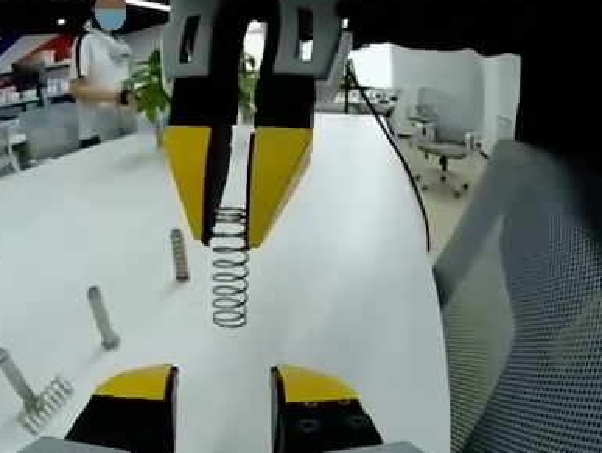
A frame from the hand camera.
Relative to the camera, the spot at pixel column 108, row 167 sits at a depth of 80 cm.
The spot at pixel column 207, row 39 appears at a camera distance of 12 cm.
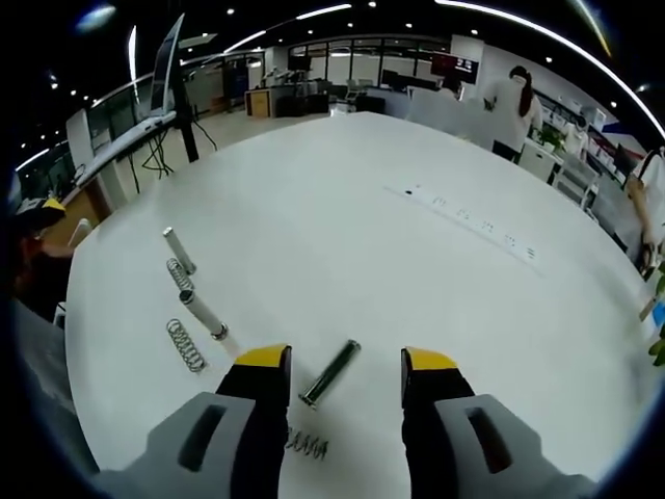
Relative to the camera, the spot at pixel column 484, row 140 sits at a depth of 82 cm.
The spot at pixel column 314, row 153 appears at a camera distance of 43 cm.
